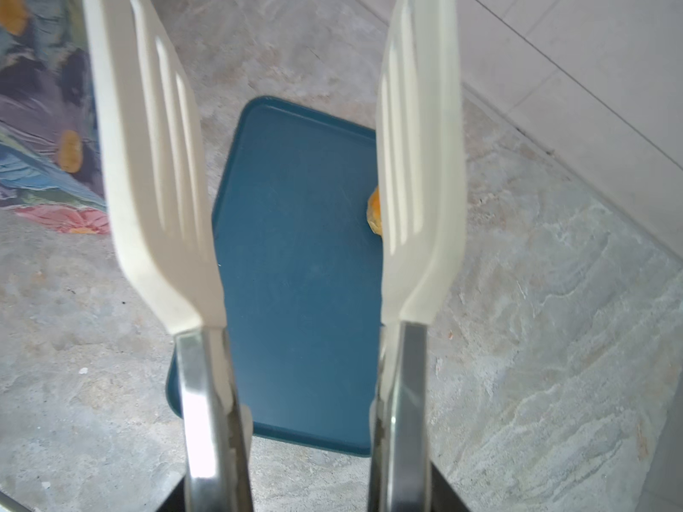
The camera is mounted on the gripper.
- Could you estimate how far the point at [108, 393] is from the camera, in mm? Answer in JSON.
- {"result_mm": 280}
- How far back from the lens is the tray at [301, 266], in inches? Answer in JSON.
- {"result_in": 13.8}
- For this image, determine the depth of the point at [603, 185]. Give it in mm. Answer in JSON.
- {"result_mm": 515}
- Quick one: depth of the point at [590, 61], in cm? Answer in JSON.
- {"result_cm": 41.1}
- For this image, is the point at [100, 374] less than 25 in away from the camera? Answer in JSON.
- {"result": true}
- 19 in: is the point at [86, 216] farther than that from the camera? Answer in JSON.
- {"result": false}
